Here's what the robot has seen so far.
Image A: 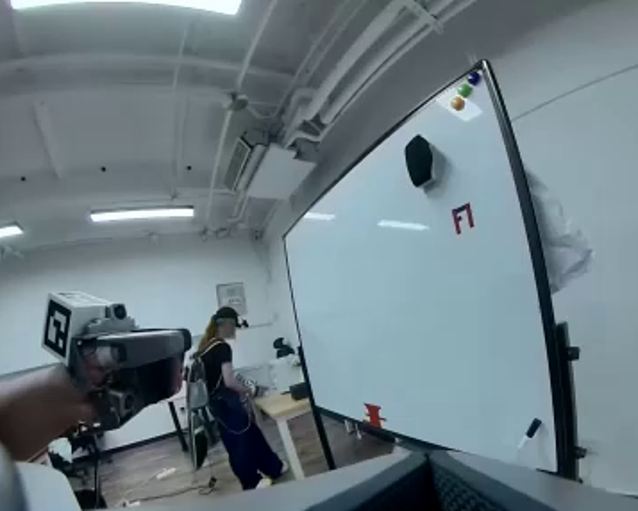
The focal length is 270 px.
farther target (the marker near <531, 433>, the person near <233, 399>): The person
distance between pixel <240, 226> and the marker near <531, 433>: 519 centimetres
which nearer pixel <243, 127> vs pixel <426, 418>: Pixel <426, 418>
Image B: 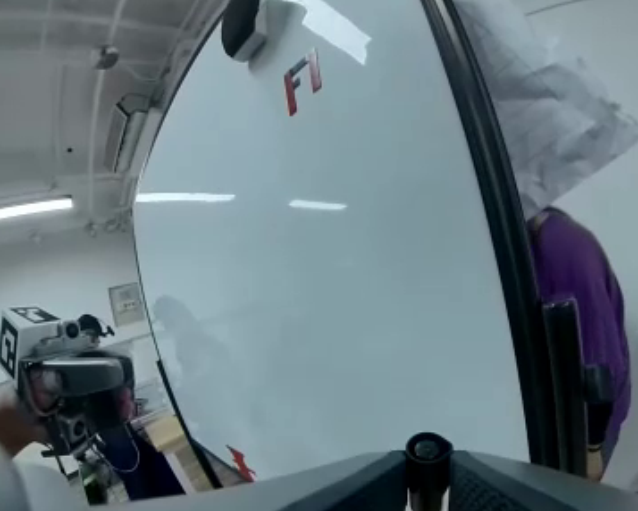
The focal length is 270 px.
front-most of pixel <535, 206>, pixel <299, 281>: Pixel <535, 206>
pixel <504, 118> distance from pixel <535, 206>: 7 centimetres
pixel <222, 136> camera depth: 40 centimetres
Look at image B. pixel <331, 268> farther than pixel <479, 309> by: 10 centimetres
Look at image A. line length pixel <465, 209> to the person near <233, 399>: 209 centimetres
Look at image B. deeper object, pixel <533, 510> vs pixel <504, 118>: Pixel <504, 118>
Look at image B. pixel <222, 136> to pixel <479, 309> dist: 40 centimetres
